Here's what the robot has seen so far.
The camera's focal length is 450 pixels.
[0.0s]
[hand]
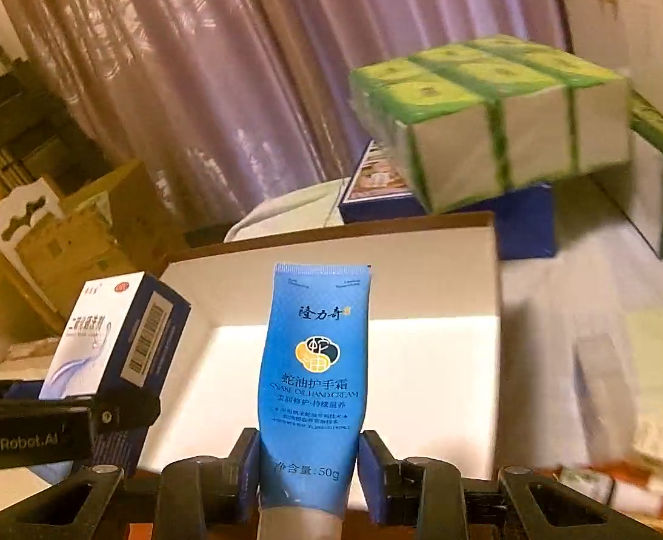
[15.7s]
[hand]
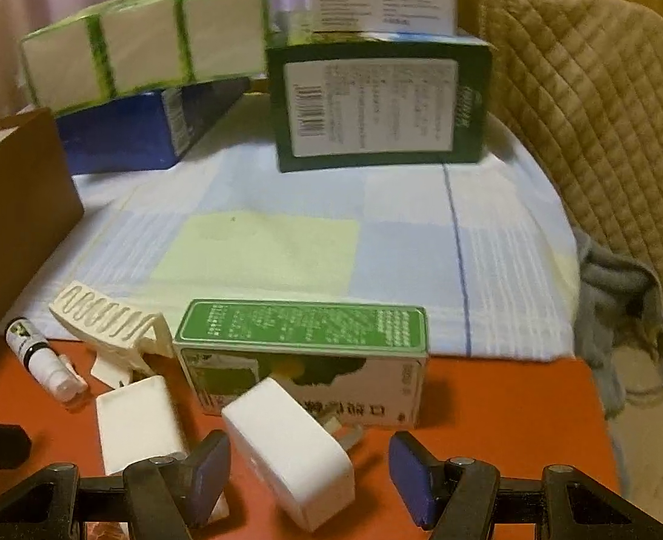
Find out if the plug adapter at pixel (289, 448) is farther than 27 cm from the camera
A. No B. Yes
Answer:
A
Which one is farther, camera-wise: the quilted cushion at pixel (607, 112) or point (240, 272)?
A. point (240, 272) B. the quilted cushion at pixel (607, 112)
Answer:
B
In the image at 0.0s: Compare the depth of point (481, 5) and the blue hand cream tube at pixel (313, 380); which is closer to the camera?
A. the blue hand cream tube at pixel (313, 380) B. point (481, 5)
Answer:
A
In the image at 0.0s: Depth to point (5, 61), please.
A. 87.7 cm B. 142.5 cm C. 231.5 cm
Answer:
B
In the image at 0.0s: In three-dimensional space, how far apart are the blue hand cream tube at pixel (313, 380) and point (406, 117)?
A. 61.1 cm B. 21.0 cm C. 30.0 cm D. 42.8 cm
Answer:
C
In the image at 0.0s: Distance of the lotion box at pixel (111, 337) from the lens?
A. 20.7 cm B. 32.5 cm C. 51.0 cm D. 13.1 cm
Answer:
A
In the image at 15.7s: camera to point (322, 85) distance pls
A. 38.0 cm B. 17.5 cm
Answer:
A
